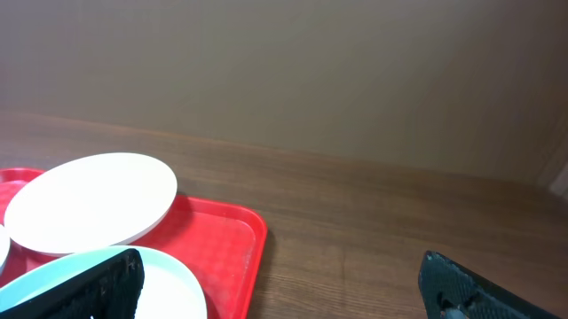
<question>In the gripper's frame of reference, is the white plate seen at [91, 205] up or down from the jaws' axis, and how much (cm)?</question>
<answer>Down 14.5 cm.</answer>
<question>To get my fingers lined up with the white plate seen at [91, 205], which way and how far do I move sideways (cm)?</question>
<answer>Left 25.6 cm.</answer>
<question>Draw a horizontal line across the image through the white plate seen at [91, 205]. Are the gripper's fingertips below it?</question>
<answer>Yes.</answer>
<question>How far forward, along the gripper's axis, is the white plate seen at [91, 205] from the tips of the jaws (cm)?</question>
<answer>24.9 cm.</answer>
